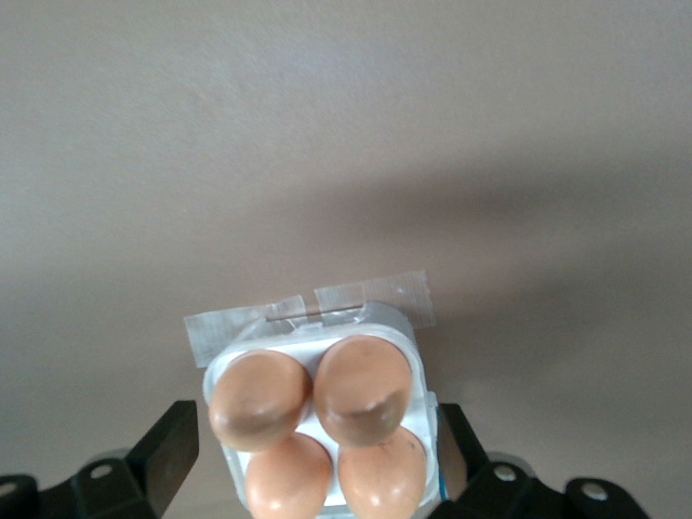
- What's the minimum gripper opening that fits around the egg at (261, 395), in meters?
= 0.039
